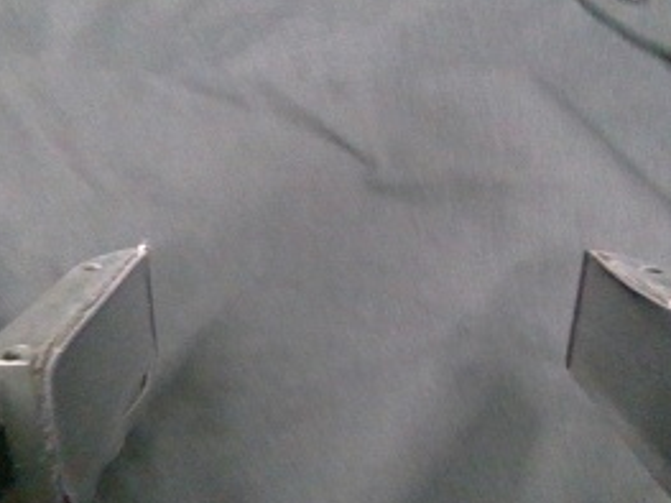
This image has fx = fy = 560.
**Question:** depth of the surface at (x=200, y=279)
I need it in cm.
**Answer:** ~11.5 cm

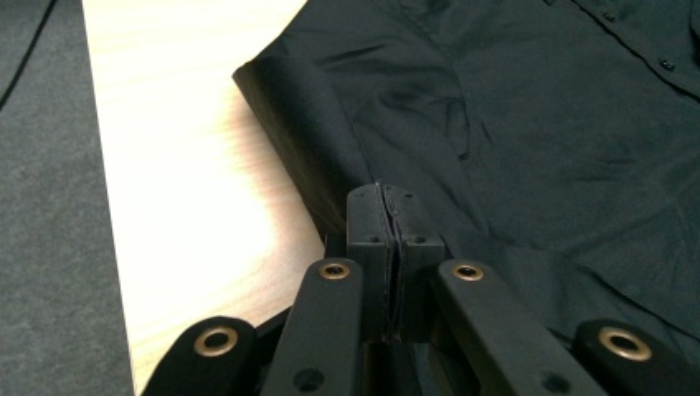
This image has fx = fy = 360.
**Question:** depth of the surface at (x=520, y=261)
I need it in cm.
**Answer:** ~17.0 cm

